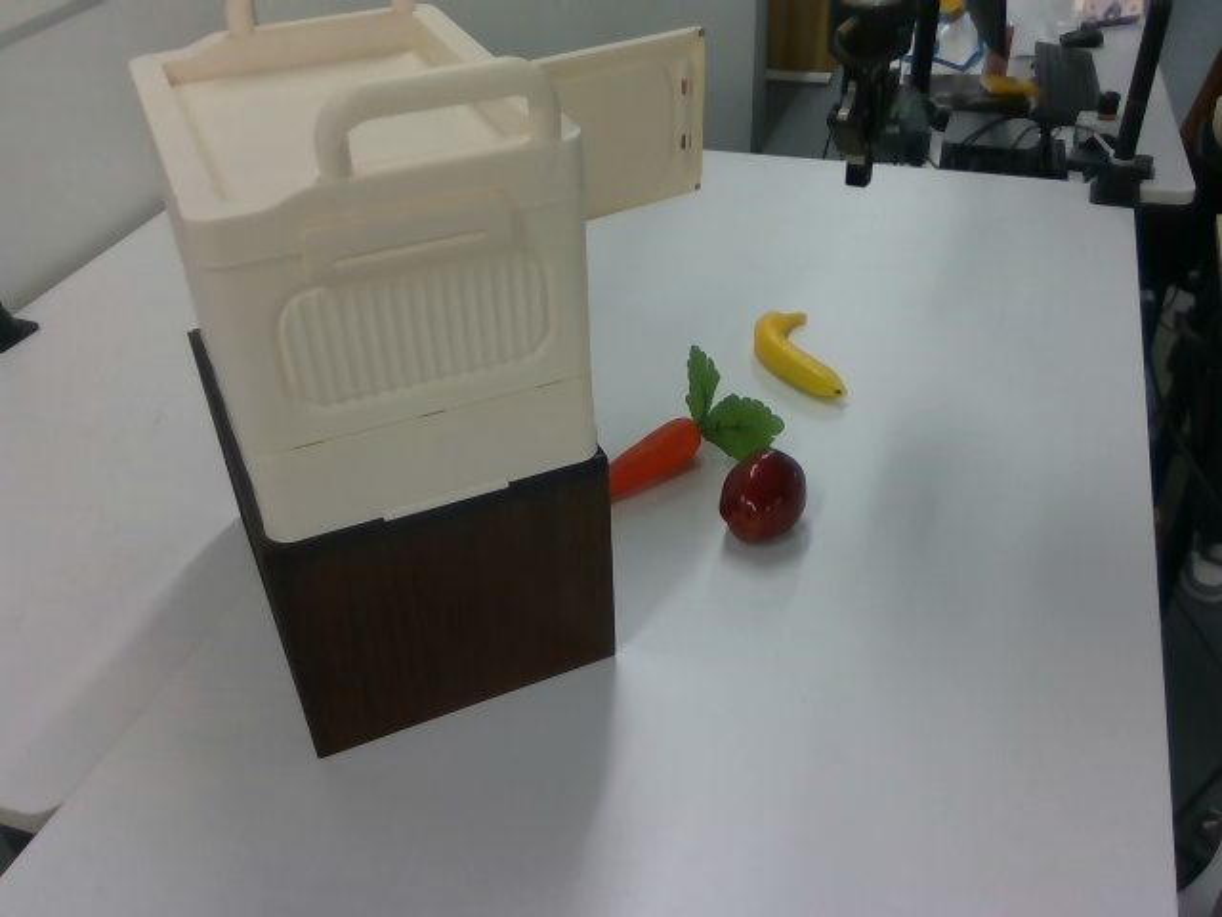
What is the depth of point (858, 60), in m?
1.021
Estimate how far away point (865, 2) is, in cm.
99.5
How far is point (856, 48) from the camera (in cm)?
101.6
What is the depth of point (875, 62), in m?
1.019
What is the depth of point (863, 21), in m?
1.001
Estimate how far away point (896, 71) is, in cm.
110.2
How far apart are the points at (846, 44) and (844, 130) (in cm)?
7.5
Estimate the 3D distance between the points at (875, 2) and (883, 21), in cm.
1.7
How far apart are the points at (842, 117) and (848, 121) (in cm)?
0.6
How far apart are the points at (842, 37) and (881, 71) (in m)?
0.065
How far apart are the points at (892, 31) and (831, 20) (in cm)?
5.6
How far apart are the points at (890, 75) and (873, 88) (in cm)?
2.9
